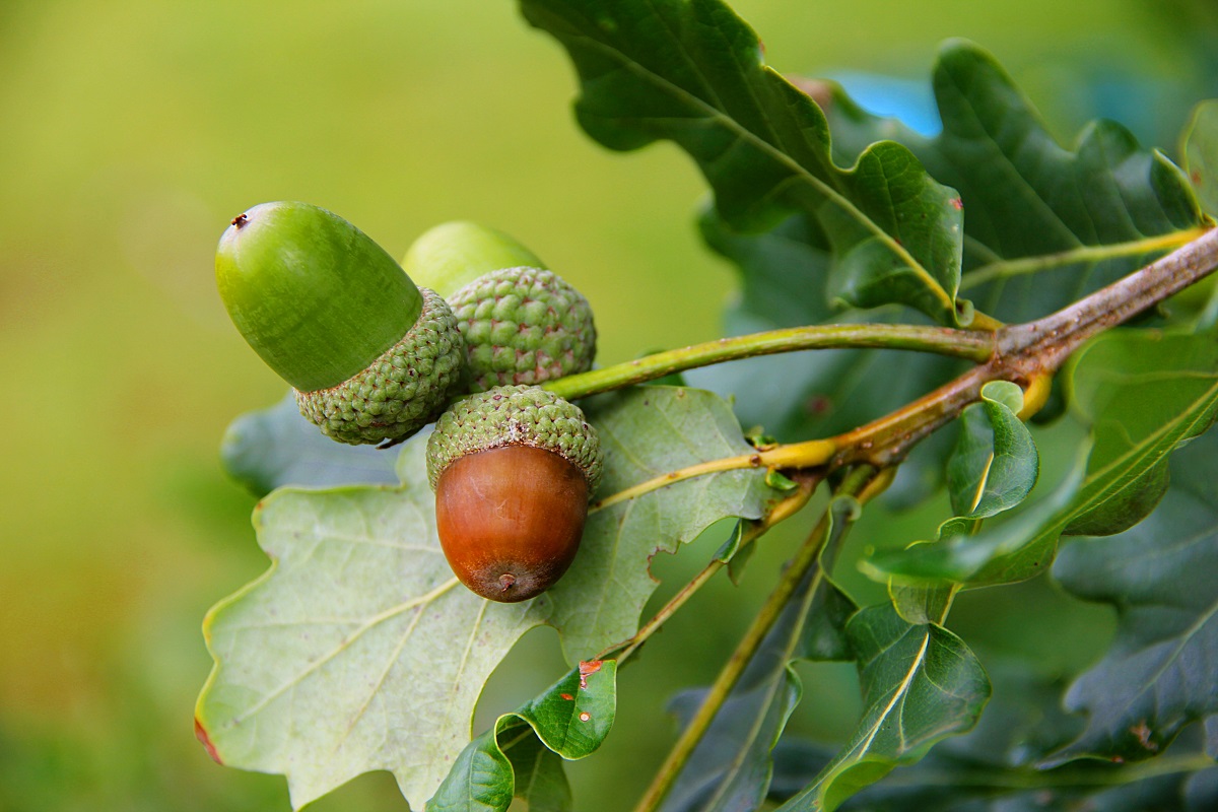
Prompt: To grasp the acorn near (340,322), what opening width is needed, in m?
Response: 0.018

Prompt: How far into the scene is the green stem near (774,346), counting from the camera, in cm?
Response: 16.3

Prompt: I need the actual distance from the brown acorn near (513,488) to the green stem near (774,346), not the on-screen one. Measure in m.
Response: 0.034

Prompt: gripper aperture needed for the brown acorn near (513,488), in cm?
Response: 1.8

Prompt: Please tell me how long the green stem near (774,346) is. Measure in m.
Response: 0.052

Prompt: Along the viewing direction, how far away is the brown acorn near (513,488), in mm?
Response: 155

